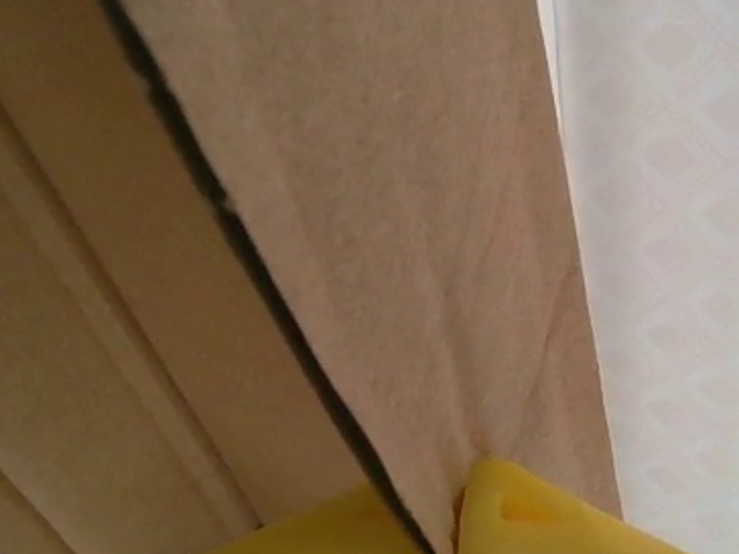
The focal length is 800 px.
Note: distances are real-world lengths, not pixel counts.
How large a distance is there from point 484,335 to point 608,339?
46.2 cm

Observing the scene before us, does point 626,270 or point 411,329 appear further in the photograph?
point 626,270

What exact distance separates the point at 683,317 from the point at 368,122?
45.6 centimetres

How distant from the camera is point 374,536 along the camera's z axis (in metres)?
0.075

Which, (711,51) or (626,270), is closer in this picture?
(711,51)

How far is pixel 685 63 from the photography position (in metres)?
0.404

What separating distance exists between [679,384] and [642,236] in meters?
0.111

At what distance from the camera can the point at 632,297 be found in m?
0.503

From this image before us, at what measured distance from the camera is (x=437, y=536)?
7.1 centimetres

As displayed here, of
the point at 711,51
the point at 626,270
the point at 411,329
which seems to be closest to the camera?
the point at 411,329

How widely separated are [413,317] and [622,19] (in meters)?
0.384

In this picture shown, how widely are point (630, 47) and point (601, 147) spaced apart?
64mm

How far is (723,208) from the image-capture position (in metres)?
0.430

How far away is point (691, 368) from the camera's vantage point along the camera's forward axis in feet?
1.644

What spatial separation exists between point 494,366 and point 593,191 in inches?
15.94

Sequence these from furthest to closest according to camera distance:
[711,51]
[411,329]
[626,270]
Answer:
[626,270] → [711,51] → [411,329]

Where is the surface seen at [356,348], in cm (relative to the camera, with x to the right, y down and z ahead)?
(-0.1, 0.7, 7.4)

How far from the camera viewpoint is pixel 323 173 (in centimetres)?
7.1

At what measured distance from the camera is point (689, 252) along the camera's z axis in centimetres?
45.9

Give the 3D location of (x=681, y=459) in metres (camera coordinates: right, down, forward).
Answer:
(0.221, 0.130, 0.546)

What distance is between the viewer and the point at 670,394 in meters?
0.523

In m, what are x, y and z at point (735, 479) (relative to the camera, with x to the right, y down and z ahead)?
(0.251, 0.139, 0.523)
